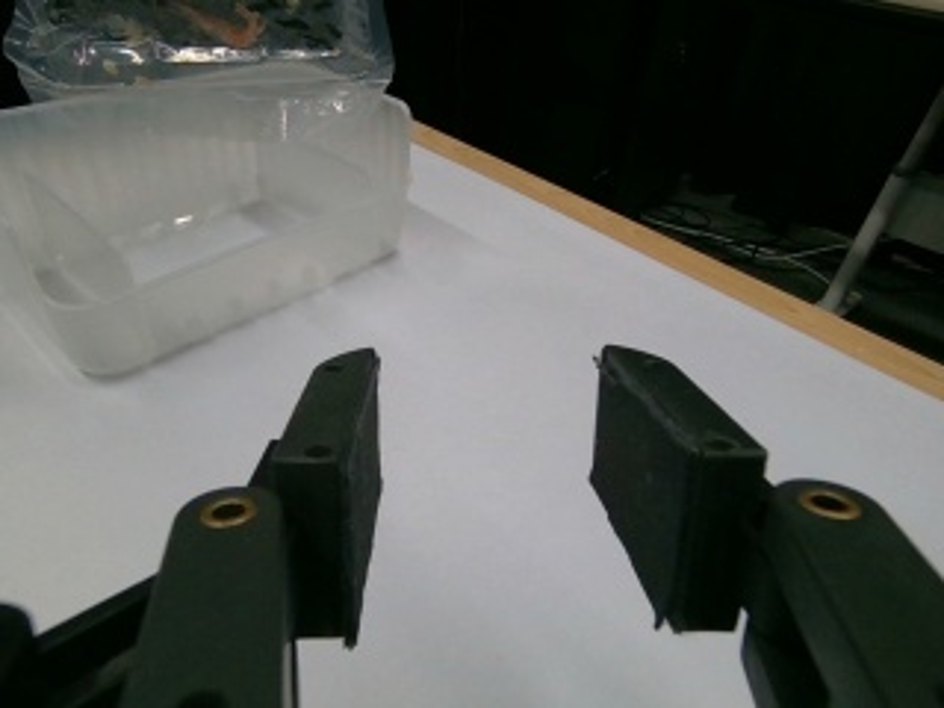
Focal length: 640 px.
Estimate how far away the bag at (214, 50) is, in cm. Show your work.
True span ≈ 19.9 cm
Edge pixels: (4, 50), (390, 50)
Apparent span = 390 - 4 = 386 px
Distance from the camera = focal length × true span / apparent span = 640 × 19.9 / 386 = 33.0 cm
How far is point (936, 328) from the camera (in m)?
1.637
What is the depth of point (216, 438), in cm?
29.5
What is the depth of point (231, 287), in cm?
33.8
